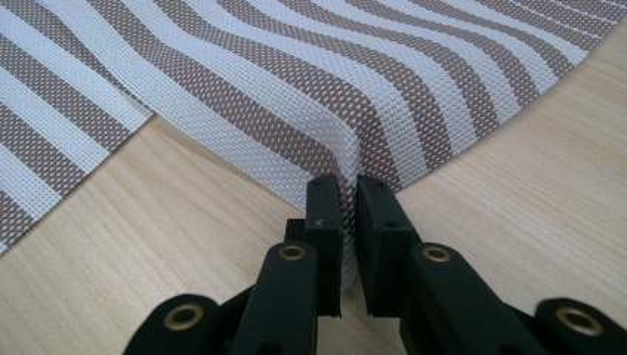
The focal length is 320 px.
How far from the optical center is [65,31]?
6.00 inches

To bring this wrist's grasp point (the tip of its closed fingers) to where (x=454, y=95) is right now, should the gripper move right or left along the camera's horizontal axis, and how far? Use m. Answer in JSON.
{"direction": "right", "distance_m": 0.043}

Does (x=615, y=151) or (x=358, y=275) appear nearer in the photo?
(x=358, y=275)

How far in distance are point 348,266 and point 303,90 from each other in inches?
2.11

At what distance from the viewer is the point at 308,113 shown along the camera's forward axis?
0.10m

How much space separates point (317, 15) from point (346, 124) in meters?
0.08

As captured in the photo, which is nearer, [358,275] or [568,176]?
[358,275]

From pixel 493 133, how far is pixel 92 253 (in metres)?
0.16

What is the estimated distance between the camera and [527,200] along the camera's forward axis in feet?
0.38

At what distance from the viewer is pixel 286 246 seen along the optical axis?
0.07 meters

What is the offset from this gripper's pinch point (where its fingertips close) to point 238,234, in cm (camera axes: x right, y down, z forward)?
(-3.5, 1.4, 0.1)

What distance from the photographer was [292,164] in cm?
10.2

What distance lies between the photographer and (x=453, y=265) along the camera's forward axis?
6.2cm

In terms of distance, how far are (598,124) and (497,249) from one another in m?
0.07

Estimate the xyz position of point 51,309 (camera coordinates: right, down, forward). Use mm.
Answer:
(-86, 44, 105)

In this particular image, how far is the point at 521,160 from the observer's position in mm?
122

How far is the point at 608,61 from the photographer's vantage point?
0.455 ft

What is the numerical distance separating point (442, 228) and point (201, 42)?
0.12 meters

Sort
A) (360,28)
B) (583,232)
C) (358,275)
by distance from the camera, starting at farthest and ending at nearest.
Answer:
(360,28)
(583,232)
(358,275)

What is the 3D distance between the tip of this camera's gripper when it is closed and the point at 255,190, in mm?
31

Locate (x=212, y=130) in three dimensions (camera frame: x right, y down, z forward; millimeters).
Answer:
(-35, -16, 110)

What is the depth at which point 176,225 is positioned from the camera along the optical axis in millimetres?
115

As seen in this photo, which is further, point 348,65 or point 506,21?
point 506,21

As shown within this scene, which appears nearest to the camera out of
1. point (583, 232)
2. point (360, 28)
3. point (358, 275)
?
point (358, 275)

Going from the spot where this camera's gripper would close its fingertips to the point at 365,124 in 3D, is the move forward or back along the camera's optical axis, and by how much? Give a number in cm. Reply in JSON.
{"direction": "back", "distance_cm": 1.8}

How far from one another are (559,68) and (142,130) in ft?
0.58

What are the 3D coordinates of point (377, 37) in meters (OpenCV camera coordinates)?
(0.025, -0.054, 0.125)
